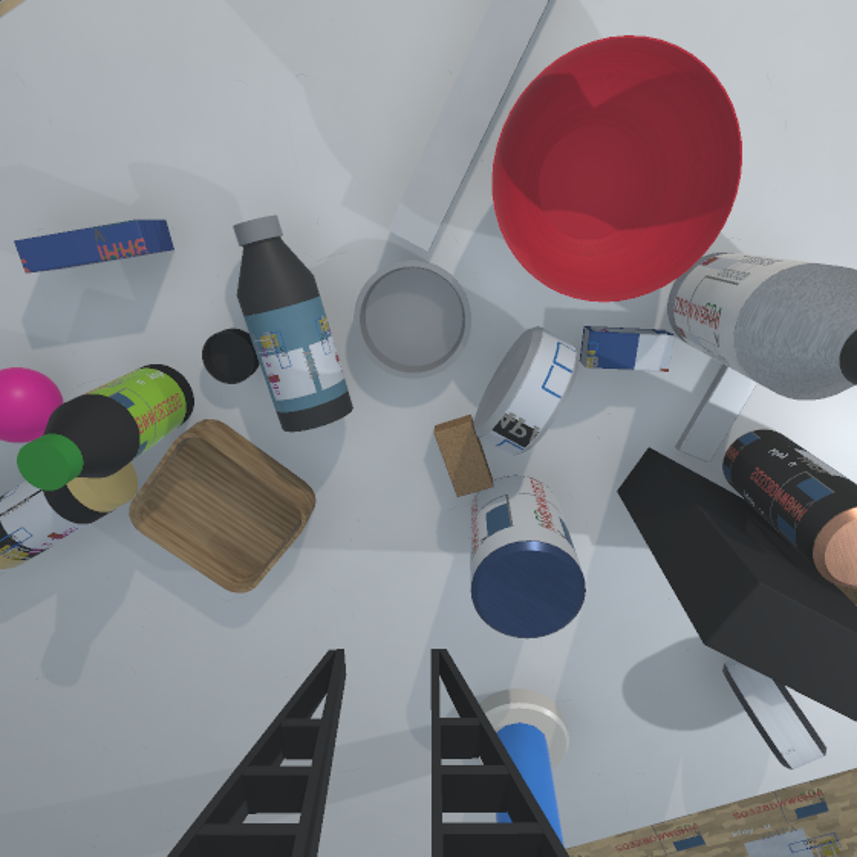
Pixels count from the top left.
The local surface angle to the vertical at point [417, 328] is 90 deg.
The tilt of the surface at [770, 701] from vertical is 36 deg.
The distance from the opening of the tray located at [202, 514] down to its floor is 29mm.
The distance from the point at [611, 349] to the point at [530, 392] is 89mm.
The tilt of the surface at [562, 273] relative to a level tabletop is 61 deg.
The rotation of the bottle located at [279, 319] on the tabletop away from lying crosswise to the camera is 76 deg.
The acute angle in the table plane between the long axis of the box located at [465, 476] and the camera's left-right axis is 71 deg.
